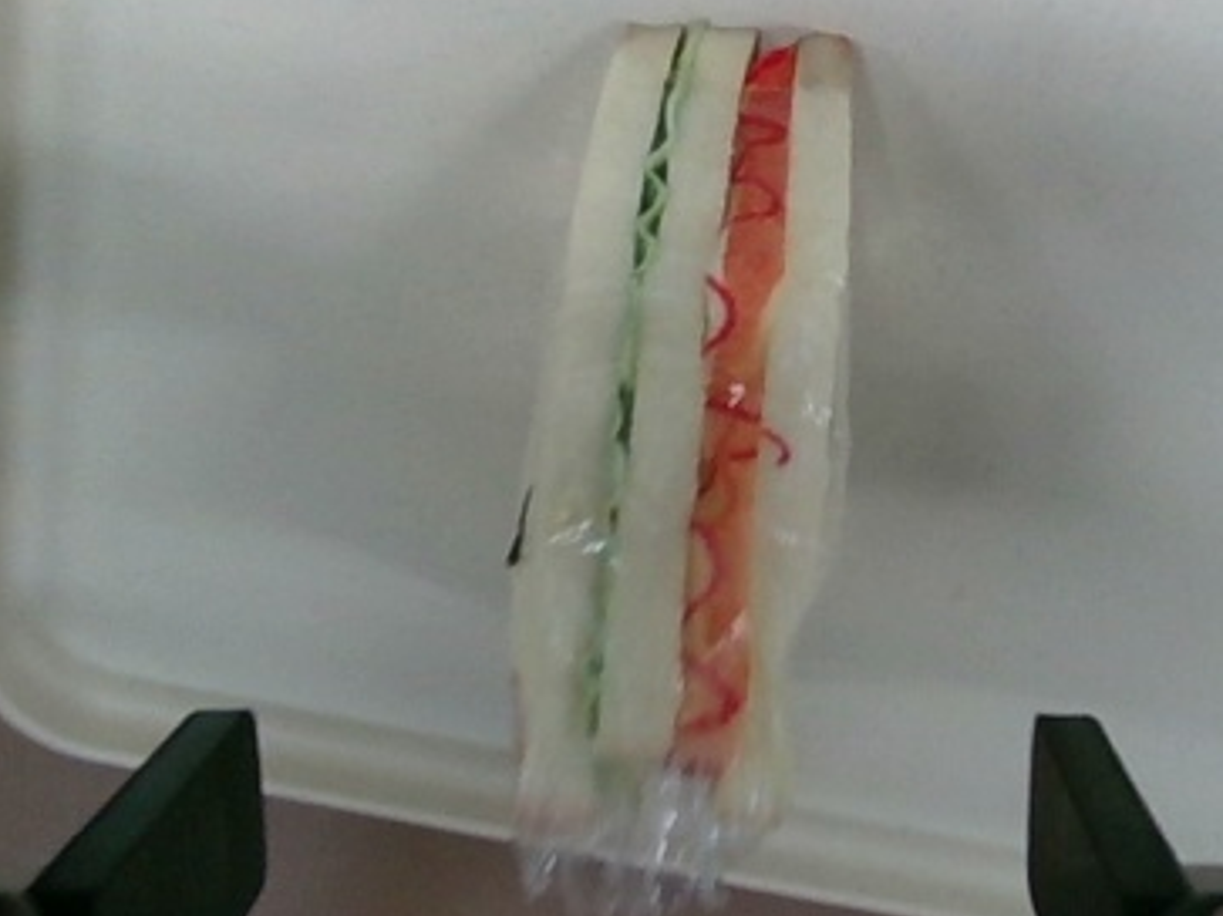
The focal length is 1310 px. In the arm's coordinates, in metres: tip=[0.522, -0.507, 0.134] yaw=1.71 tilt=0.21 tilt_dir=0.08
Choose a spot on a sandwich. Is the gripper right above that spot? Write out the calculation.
Sandwich: at (678, 466)
Spot straight below the gripper: (679, 526)
Error right in the picture ≈ -0.001 m
Error up in the picture ≈ 0.008 m
Picture right, in the arm's axes = (cos(yaw), sin(yaw)) = (cos(1.71), sin(1.71)) = (-0.139, 0.990)
Picture up, in the arm's axes = (-sin(yaw), cos(yaw)) = (-0.990, -0.139)
Move = error right × picture right + error up × picture up = -0.001 × (-0.139, 0.990) + 0.008 × (-0.990, -0.139) = (-0.008, -0.002) m
Target = tip + move = (0.522, -0.507) + (-0.008, -0.002) = (0.514, -0.509) m
Distance to move = √((-0.008)² + (-0.002)²) = 0.008 m
Lined up (within 0.02 m)? 0.008 < 0.02, so yes
